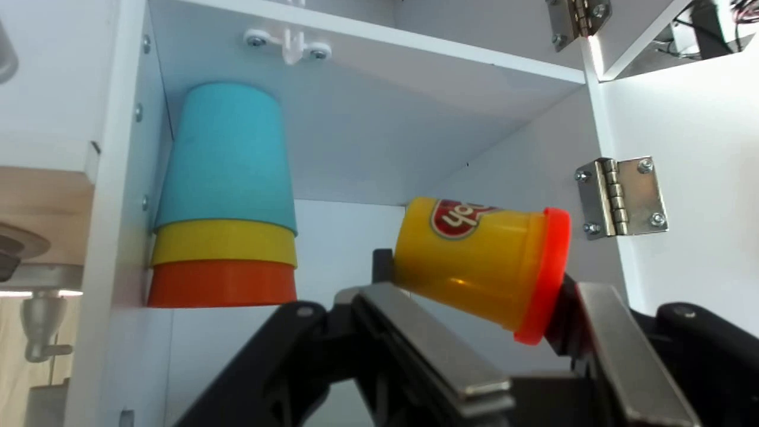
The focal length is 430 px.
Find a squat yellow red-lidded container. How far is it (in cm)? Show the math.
Pixel: (474, 257)
Edges: (398, 235), (561, 282)
Size in the image = √((561 - 398)² + (282 - 235)²) = 170 px
Real size ≈ 5.7 cm
Depth = focal length × real size / size in the image = 430 × 5.7 / 170 = 14.4 cm
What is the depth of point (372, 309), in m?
0.112
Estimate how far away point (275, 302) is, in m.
0.218
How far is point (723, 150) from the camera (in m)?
0.241
